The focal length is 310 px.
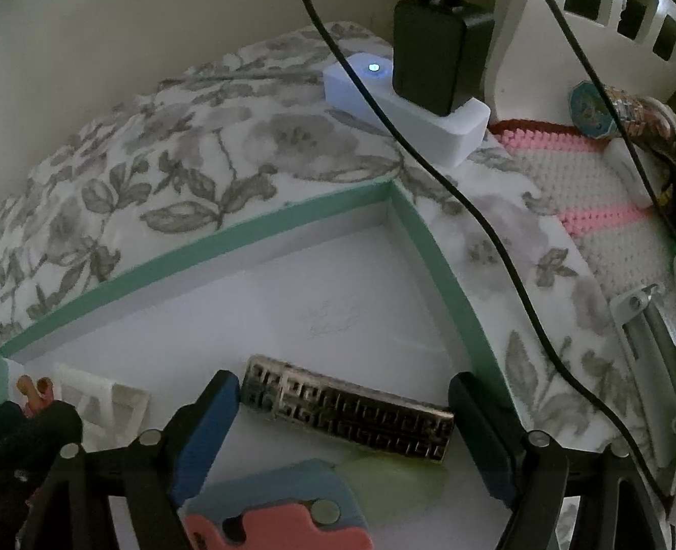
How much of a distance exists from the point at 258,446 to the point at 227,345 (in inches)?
1.89

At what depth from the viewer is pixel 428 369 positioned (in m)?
0.125

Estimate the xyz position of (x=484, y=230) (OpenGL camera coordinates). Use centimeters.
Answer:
(7.9, 2.5, -15.5)

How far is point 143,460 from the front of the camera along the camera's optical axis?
0.059 meters

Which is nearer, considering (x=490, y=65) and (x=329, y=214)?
(x=329, y=214)

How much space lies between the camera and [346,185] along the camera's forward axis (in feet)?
0.582

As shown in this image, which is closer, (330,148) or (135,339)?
(135,339)

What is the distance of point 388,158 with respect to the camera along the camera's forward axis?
0.604ft

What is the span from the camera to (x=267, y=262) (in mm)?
153

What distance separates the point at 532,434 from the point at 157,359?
16.1 centimetres

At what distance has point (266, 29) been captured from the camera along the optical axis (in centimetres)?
31.9

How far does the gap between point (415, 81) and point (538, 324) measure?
14.6 cm

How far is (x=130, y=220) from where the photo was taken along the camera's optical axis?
184mm

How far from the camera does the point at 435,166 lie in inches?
7.05

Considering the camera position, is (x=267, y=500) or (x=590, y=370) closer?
(x=267, y=500)

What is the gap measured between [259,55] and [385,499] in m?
0.392

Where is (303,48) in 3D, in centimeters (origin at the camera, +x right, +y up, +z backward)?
(-3.8, 24.8, -27.6)

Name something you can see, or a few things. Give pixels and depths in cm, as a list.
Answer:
- patterned metal bar (349, 411): 10.4 cm
